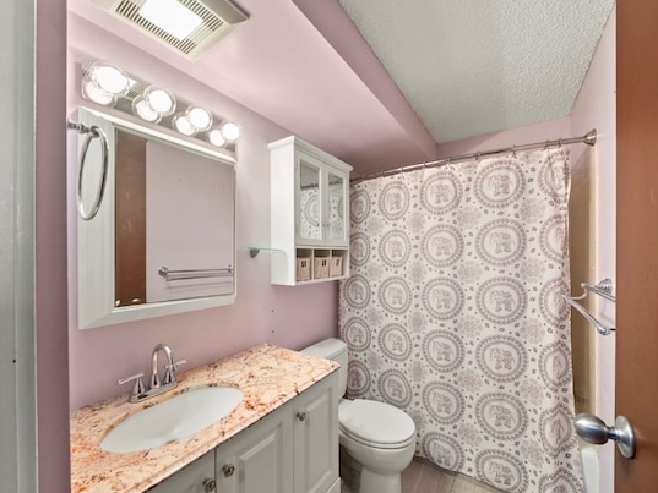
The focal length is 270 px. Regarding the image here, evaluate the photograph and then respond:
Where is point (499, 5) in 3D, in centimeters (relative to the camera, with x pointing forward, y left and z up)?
(109, -65, 93)

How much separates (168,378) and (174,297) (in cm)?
32

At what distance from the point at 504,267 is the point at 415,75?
3.81ft

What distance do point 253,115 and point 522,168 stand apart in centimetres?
152

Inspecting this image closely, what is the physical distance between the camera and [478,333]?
5.41 feet

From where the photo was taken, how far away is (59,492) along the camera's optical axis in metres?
0.35

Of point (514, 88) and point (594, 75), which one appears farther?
point (514, 88)

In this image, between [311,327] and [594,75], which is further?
[311,327]

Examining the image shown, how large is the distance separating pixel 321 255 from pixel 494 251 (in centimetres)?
102

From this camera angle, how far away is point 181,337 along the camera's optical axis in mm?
1177

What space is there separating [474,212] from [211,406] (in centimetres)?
169

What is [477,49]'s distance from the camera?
1327 mm

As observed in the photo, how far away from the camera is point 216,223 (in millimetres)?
1292

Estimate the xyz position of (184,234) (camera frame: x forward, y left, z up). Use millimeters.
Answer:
(1176, 640, 54)

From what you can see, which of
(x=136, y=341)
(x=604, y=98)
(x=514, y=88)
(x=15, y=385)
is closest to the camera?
(x=15, y=385)

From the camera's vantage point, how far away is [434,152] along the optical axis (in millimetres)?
2432

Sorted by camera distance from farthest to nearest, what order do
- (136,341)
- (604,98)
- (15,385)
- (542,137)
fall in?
(542,137)
(604,98)
(136,341)
(15,385)

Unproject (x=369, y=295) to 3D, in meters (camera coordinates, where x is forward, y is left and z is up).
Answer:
(2.04, -0.29, -0.36)

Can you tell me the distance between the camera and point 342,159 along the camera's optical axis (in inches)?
87.4

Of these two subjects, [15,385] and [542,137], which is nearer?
[15,385]

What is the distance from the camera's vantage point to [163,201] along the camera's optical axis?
3.62 feet

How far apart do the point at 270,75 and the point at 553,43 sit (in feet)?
4.21

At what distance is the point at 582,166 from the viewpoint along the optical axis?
1603 mm
